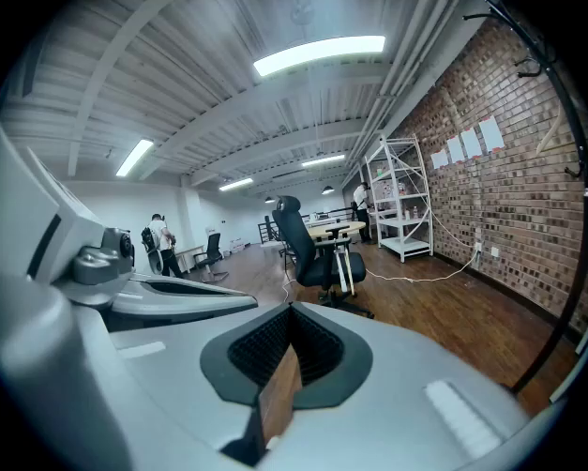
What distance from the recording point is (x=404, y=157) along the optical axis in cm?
190.4

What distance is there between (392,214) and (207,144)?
434.3 cm

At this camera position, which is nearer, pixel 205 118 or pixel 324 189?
pixel 205 118

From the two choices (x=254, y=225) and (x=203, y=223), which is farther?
(x=254, y=225)

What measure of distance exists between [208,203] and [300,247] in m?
4.601

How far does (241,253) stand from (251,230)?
45.40 inches

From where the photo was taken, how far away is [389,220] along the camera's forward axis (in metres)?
2.251

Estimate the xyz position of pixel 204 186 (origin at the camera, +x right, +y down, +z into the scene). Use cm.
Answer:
(-303.9, -167.0, 420.2)

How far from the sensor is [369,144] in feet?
10.175

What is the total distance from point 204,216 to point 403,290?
205.47 inches

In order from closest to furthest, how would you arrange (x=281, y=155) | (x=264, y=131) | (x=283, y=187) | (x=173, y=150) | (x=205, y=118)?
(x=205, y=118) < (x=173, y=150) < (x=264, y=131) < (x=281, y=155) < (x=283, y=187)

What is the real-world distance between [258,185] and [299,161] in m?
1.908

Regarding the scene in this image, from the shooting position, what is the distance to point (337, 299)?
1.270 m

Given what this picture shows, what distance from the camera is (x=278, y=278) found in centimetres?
234.8

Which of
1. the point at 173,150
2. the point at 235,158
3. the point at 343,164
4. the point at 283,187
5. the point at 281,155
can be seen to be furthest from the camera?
the point at 283,187

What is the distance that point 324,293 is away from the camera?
5.271 feet

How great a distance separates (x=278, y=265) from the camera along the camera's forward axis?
2.991m

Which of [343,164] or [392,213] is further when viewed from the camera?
[343,164]

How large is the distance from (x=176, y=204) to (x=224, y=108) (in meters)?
3.041

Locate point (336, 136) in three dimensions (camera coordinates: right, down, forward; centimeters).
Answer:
(90.4, -211.6, 258.2)

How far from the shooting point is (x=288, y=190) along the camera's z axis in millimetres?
5381

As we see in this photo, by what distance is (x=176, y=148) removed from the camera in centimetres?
174.4

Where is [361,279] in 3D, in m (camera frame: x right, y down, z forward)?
(0.456, 0.296, 0.882)
